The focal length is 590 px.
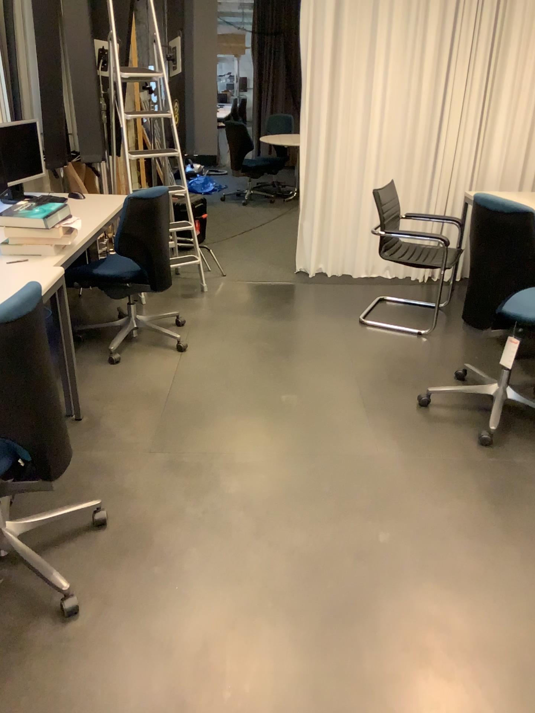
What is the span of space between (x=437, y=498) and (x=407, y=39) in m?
3.27

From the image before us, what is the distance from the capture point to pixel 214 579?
1.88m

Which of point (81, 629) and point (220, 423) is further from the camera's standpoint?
point (220, 423)

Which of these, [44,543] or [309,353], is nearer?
[44,543]

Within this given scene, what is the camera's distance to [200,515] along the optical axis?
85.3 inches

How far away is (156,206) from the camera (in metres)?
3.15

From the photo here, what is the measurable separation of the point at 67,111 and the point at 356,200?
213cm

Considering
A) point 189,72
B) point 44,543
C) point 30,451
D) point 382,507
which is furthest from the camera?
point 189,72

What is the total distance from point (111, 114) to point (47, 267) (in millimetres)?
2008

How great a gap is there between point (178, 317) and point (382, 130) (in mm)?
2031

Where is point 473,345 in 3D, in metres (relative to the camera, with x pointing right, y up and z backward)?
(1.22, 0.02, -3.46)

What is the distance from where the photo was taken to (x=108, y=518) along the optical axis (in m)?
2.13

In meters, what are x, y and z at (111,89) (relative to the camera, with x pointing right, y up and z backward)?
(-1.01, 1.70, -3.87)

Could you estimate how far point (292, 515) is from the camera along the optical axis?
2.18m

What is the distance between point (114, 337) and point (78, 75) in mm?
1737

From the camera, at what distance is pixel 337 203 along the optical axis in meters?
4.52

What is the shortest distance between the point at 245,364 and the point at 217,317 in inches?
28.0

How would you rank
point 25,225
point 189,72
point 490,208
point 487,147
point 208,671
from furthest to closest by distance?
1. point 487,147
2. point 189,72
3. point 25,225
4. point 490,208
5. point 208,671

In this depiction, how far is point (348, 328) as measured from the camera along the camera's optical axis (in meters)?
3.79

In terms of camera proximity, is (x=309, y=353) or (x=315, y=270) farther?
(x=315, y=270)

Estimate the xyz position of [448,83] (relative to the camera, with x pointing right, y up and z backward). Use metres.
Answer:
(1.28, 1.87, -4.16)

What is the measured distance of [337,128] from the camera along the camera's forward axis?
4289 mm

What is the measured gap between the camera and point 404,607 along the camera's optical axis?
179cm
